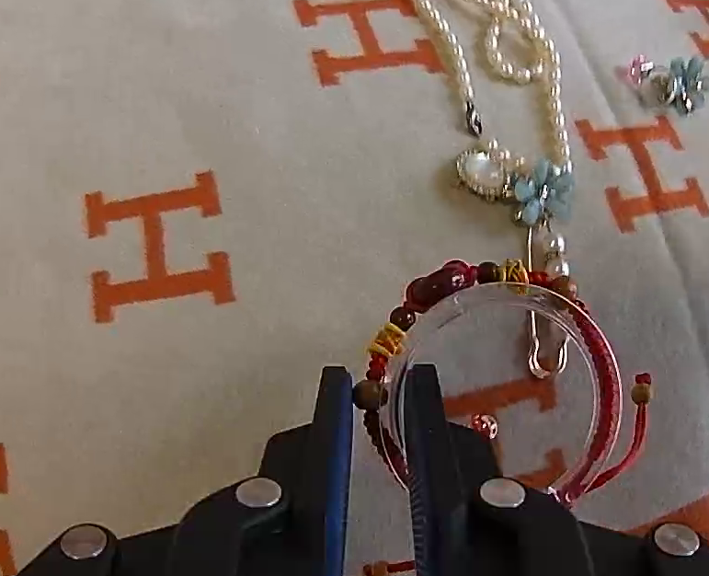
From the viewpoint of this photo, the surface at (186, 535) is 70 millimetres away.
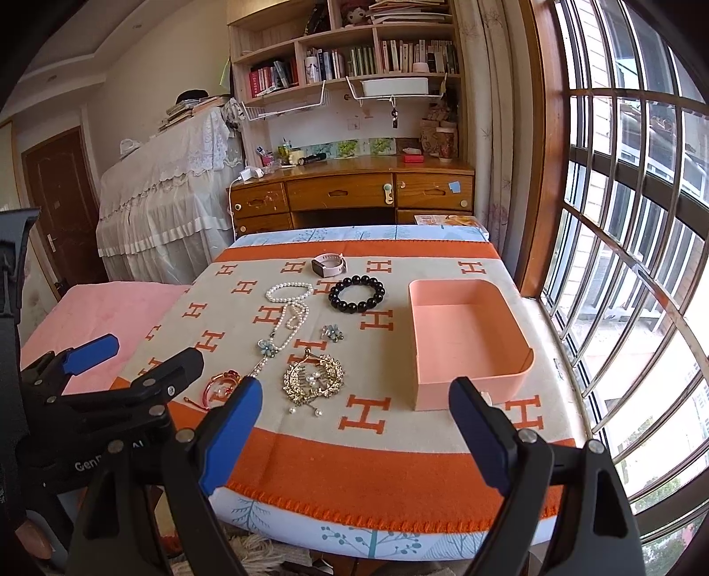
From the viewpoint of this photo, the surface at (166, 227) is 1264 millimetres away.
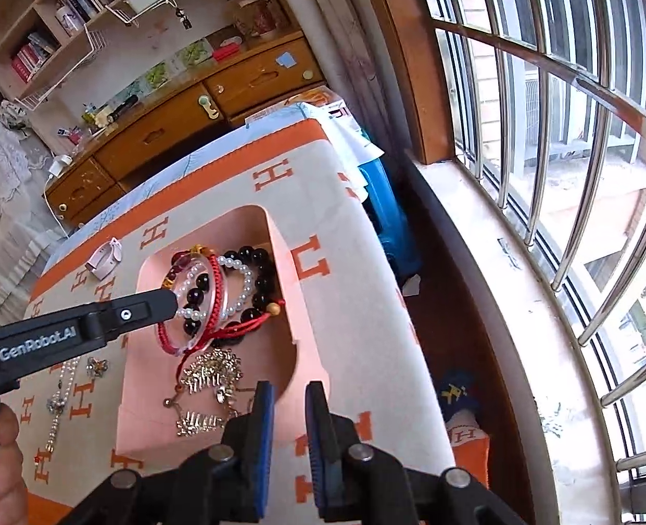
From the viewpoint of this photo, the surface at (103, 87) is 1119 millimetres away.
